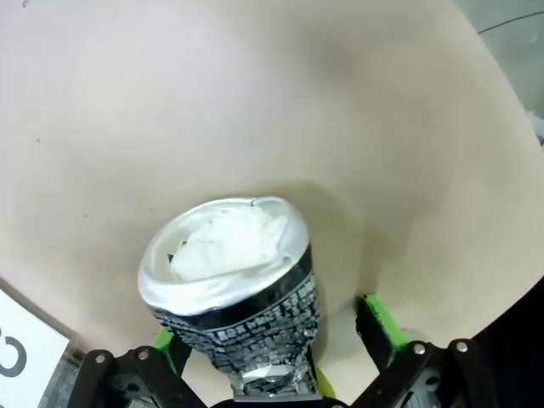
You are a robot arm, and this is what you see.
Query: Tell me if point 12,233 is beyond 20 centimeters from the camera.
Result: No
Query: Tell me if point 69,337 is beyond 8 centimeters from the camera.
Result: Yes
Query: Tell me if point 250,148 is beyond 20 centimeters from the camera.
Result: No
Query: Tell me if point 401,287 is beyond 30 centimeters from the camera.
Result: No
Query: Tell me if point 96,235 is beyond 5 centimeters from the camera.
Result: Yes
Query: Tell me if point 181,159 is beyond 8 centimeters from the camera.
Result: Yes
